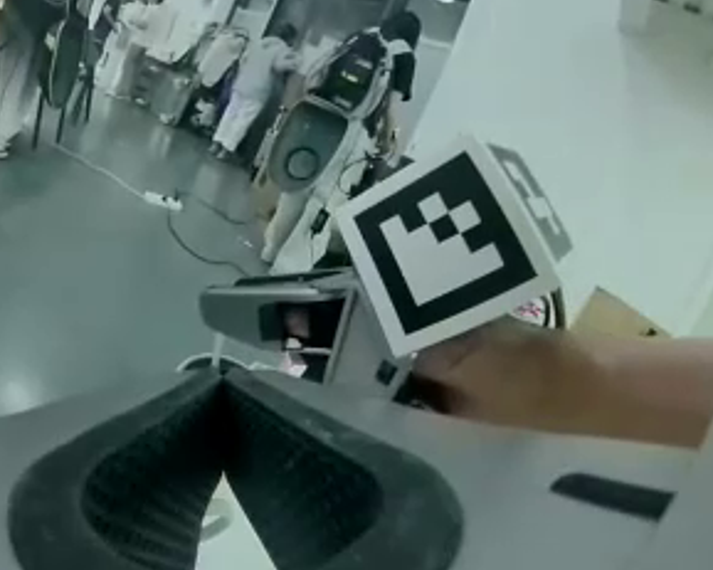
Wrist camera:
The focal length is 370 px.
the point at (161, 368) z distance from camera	3 feet
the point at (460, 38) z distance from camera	9 feet
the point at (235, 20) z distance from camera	14 feet
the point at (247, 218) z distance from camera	8 feet
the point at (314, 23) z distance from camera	12 feet
